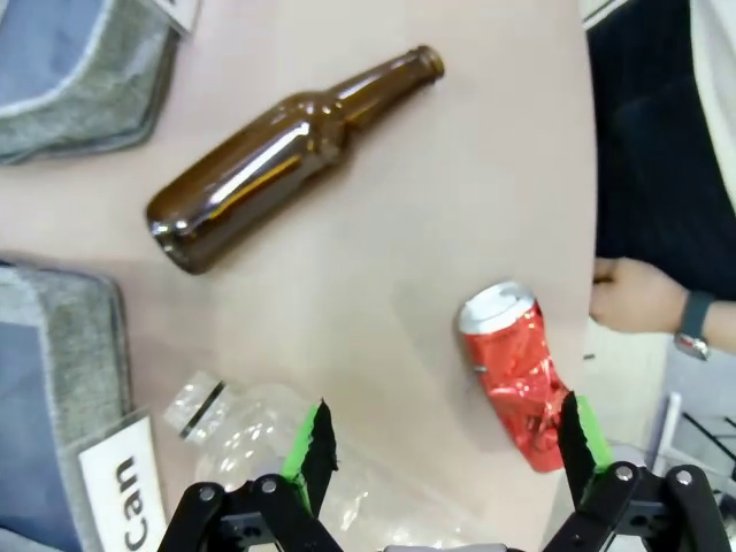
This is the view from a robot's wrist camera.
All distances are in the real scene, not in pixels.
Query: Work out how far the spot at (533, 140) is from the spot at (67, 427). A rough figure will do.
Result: 0.34 m
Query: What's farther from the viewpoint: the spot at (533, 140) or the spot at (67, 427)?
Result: the spot at (533, 140)
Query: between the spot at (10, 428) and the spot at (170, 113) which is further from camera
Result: the spot at (170, 113)
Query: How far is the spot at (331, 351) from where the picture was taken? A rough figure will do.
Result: 0.26 m
